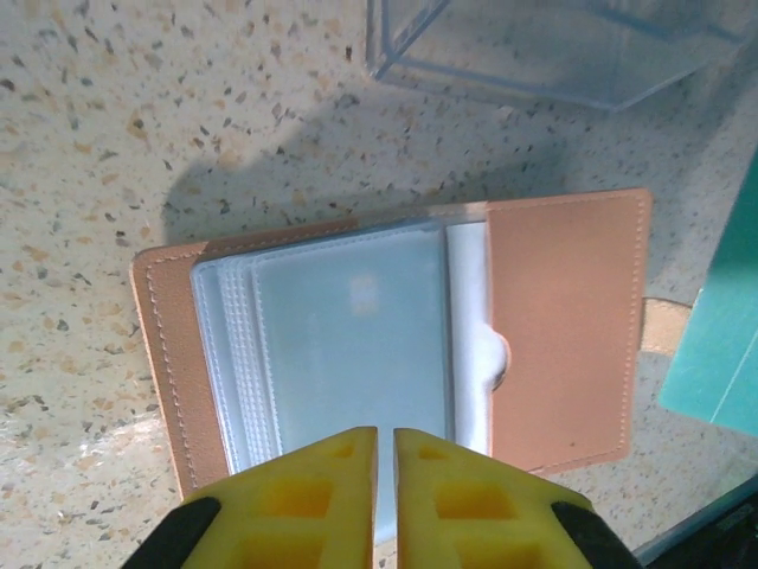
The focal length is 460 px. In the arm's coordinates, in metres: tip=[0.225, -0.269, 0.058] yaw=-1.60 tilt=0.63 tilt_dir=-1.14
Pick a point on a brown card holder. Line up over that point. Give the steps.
Brown card holder: pixel (566, 254)
Spot straight below the gripper: (316, 392)
Error right in the image ≈ 0.084 m
Error up in the image ≈ 0.031 m
Image right, in the arm's axes = (cos(yaw), sin(yaw)) = (cos(-1.60), sin(-1.60)) = (-0.029, -1.000)
Image up, in the arm's axes = (-sin(yaw), cos(yaw)) = (1.000, -0.029)
Move = error right · image right + error up · image up = 0.084 · (-0.029, -1.000) + 0.031 · (1.000, -0.029) = (0.029, -0.085) m
Target = tip + move = (0.225, -0.269) + (0.029, -0.085) = (0.254, -0.354) m
Distance to move = √(0.029² + (-0.085)²) = 0.090 m
Lined up before moving (within 0.02 m)? 0.090 ≥ 0.02, so no
